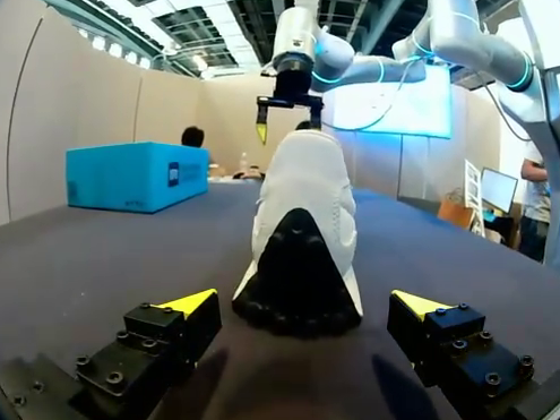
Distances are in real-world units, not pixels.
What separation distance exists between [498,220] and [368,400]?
2567mm

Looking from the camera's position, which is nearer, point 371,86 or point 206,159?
point 206,159

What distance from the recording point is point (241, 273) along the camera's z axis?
223mm

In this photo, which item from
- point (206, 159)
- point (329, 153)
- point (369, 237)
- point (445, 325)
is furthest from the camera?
point (206, 159)

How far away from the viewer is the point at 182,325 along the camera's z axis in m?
0.073

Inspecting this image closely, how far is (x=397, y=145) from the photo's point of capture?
195.1 centimetres

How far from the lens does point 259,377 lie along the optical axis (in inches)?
4.02

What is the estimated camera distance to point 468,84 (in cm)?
280.2

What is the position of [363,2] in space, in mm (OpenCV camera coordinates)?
(1518, -4120, 3189)

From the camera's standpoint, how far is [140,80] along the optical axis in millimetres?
1933

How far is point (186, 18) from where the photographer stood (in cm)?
371.5

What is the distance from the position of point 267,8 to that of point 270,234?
18.423 ft

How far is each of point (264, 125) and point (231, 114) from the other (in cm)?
226.7

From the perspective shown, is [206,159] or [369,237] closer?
[369,237]

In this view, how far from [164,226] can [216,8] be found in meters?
4.737

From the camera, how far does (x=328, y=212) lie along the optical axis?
13.0cm

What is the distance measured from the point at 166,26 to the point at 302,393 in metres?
6.352

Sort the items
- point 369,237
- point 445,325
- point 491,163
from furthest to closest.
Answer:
point 491,163 > point 369,237 > point 445,325

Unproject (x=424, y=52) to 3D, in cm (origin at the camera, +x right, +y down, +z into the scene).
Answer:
(42.3, -47.8, 50.7)

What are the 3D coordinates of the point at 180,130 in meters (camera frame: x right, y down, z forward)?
(-1.164, -0.892, 2.484)

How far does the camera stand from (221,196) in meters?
0.684

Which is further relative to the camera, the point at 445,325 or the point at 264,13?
the point at 264,13

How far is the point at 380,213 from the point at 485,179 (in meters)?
2.507
